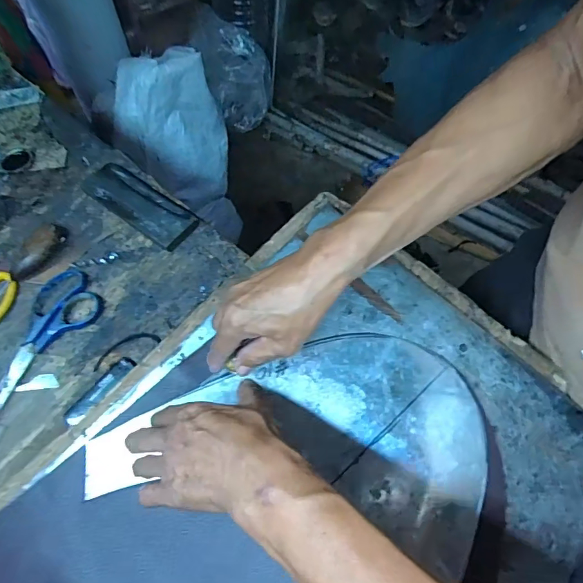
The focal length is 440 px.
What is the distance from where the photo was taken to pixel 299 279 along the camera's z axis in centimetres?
33.2

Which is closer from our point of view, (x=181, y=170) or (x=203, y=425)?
(x=203, y=425)

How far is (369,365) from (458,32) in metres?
1.378

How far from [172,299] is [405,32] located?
1.405 meters

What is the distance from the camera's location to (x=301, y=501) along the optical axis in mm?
256

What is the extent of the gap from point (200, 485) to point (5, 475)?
24.6 centimetres

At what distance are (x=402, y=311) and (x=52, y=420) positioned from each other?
0.367 meters

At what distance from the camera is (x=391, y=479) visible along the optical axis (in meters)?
0.381

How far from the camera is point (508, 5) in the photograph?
47.22 inches

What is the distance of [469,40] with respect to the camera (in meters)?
1.318

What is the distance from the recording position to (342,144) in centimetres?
164.9

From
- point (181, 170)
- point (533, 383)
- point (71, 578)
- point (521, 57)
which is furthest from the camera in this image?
point (181, 170)

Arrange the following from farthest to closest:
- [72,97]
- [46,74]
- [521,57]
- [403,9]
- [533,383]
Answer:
[72,97] → [403,9] → [46,74] → [533,383] → [521,57]

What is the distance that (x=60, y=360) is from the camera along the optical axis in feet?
1.521

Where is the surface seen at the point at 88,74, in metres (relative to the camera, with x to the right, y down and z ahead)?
(-0.748, -0.802, 1.619)

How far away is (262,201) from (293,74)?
51.9 centimetres

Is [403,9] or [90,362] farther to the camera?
[403,9]

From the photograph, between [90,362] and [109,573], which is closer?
[109,573]

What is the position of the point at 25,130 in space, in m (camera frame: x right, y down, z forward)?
(-0.374, -0.227, 0.619)

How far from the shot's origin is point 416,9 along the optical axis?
1.389 meters

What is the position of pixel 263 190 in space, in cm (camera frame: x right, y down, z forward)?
(-10.1, -36.4, 159.1)

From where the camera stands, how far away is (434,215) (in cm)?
33.3

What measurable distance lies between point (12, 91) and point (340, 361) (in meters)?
0.617
